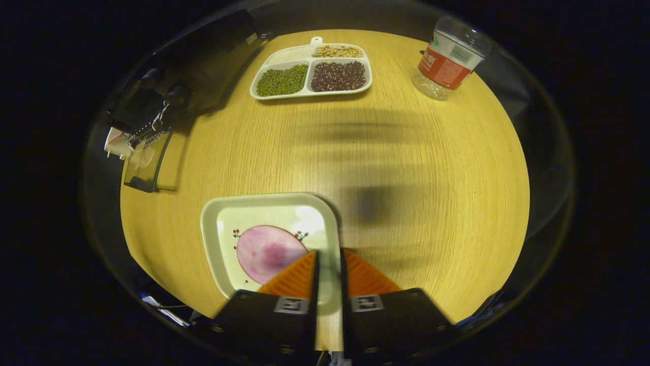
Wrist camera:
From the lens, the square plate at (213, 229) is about 15.7 cm away.
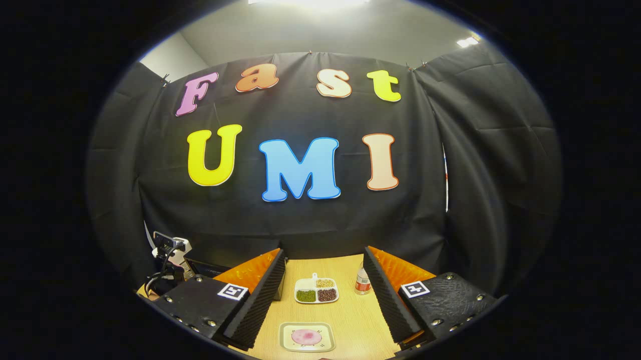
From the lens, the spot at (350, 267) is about 62.6 cm away.
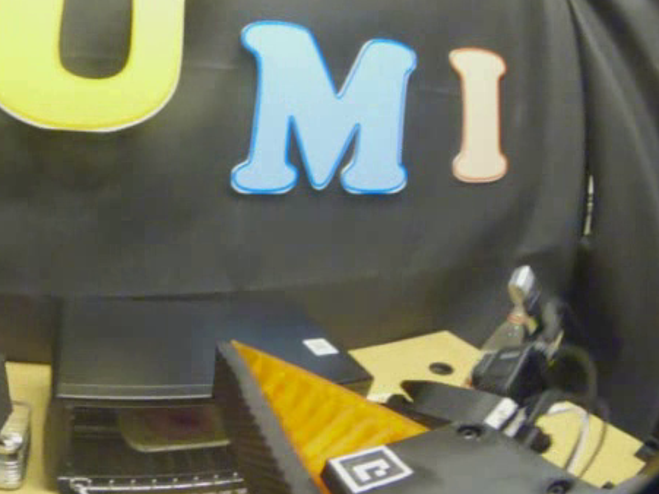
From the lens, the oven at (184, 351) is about 50.4 cm away.
